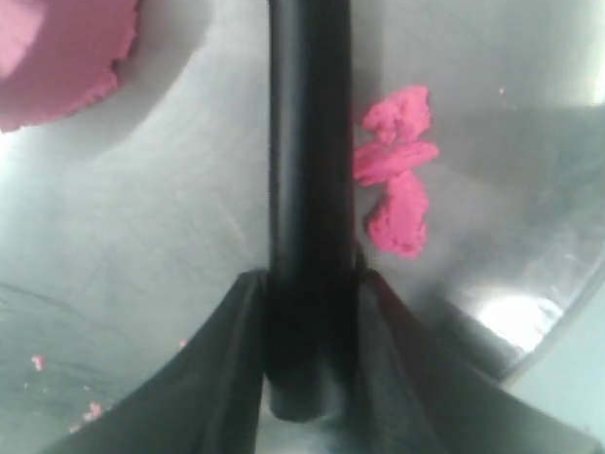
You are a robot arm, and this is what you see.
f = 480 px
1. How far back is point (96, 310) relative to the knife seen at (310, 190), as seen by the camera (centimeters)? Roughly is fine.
2
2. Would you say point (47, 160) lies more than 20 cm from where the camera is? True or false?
False
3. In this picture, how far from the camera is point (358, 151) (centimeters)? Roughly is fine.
11
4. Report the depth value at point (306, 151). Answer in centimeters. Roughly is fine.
10
